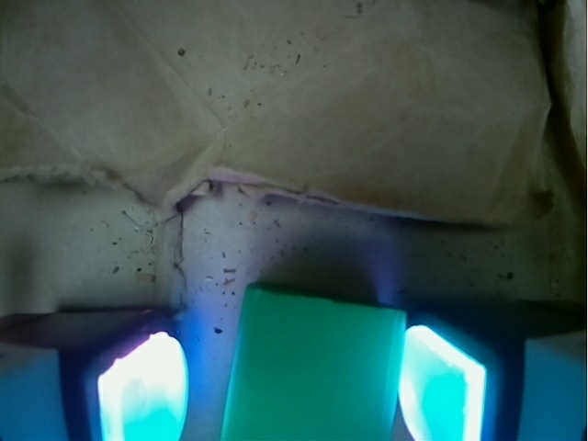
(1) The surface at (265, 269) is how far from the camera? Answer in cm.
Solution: Roughly 8.6 cm from the viewpoint.
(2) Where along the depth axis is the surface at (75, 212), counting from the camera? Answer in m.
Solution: It's about 0.086 m away.
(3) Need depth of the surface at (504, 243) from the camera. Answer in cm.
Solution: 8.4 cm or so.
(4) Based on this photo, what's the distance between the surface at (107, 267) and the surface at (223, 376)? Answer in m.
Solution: Roughly 0.045 m.
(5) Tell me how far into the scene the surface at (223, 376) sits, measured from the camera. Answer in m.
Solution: 0.082 m or so.
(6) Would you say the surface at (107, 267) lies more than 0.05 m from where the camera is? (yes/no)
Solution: yes
